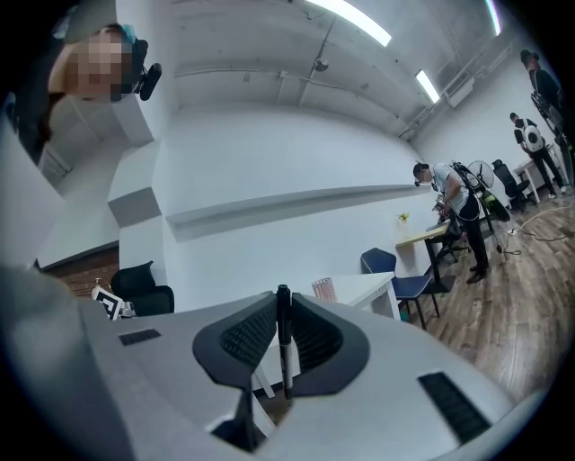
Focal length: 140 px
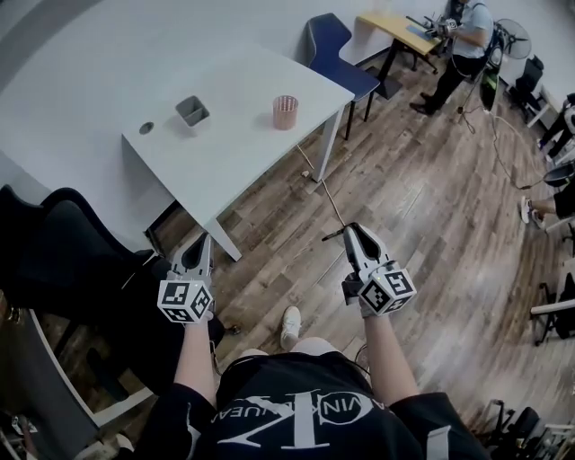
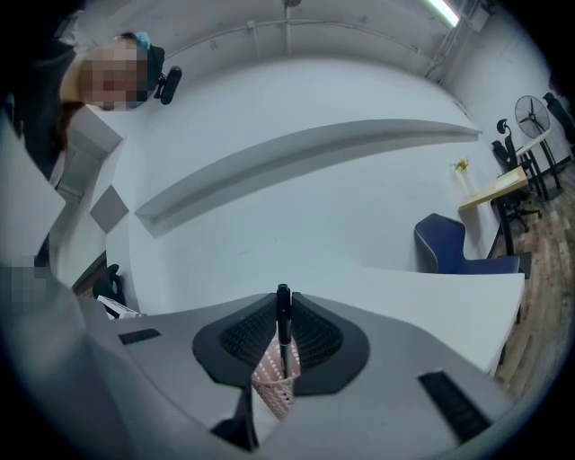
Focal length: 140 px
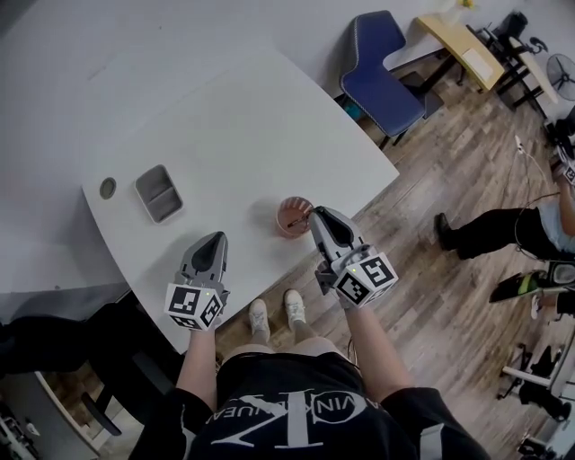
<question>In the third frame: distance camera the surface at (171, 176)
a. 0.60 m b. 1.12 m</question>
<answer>a. 0.60 m</answer>
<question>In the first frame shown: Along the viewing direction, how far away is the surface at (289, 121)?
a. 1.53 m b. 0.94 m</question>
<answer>a. 1.53 m</answer>
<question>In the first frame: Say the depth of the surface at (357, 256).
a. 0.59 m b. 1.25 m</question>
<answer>b. 1.25 m</answer>
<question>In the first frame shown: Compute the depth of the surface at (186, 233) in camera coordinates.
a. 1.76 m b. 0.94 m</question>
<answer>b. 0.94 m</answer>
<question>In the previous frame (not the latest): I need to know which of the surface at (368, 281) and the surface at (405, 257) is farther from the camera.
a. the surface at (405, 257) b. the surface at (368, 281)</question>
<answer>a. the surface at (405, 257)</answer>
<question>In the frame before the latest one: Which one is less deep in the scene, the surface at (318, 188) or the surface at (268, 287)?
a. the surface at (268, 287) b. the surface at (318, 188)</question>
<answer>a. the surface at (268, 287)</answer>
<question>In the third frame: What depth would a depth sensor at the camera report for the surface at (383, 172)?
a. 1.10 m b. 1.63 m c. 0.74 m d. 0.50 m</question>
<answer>c. 0.74 m</answer>
